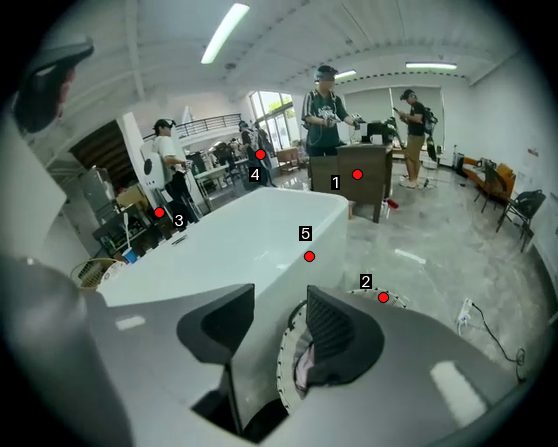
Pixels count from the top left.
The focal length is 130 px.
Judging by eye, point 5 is 0.404 m from the camera.
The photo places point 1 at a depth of 1.135 m.
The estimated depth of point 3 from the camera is 2.161 m.
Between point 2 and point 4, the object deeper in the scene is point 4.
